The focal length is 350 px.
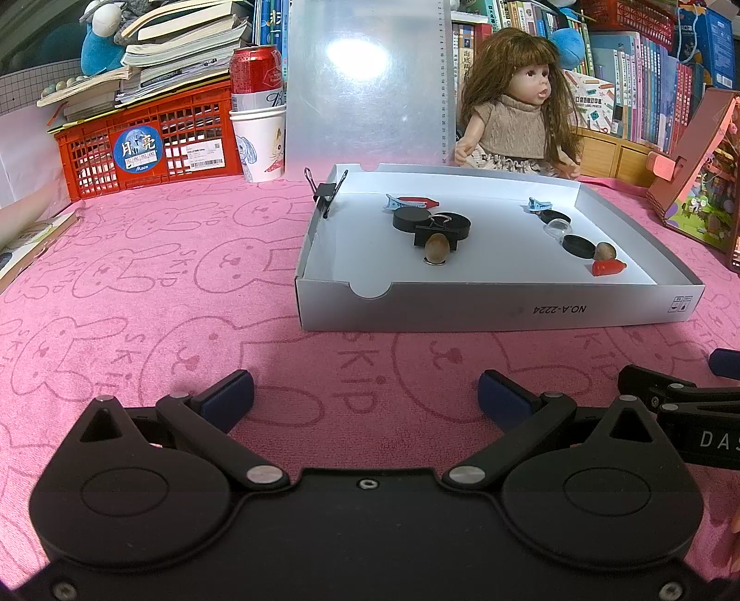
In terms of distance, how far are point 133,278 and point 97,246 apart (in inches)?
4.71

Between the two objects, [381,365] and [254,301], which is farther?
[254,301]

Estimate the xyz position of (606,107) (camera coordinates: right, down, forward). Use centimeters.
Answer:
(41.4, -32.0, 42.9)

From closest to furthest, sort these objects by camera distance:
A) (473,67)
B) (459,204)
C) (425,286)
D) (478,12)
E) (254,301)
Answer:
(425,286), (254,301), (459,204), (473,67), (478,12)

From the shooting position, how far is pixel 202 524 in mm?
43

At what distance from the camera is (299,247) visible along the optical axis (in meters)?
0.270

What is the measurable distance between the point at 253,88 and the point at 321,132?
10.7 cm

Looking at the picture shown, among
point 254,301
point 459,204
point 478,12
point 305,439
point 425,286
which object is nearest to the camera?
point 305,439

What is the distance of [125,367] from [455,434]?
0.180m

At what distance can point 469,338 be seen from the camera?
18.5 centimetres

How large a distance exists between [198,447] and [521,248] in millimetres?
275

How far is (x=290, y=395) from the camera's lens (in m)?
0.154

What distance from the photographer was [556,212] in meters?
0.329

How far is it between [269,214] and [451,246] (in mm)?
181

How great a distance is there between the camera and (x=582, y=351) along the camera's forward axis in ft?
0.571

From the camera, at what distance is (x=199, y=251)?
267 millimetres

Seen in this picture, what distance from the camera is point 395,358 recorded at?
17.4cm

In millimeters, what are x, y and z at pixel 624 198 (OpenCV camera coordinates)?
(424, -153, 439)

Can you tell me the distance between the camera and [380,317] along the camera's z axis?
0.597 ft

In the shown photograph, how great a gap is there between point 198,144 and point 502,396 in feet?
1.666

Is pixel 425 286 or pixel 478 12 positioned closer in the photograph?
pixel 425 286

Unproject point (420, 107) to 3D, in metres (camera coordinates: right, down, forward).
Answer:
(0.068, -0.240, 0.402)
